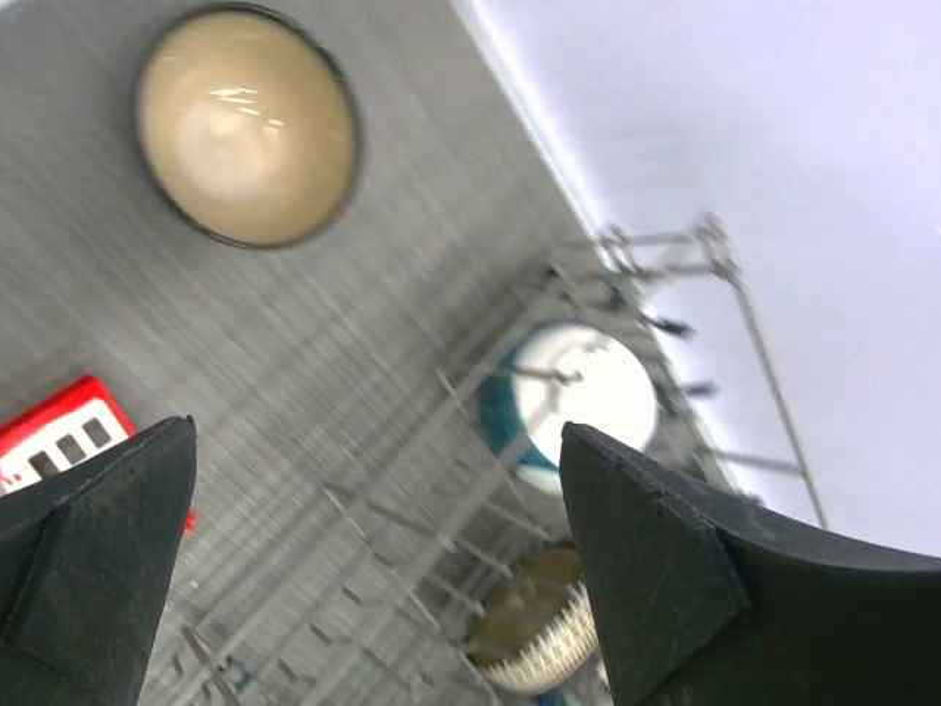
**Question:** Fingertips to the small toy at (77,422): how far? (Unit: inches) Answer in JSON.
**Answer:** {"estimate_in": 9.0}

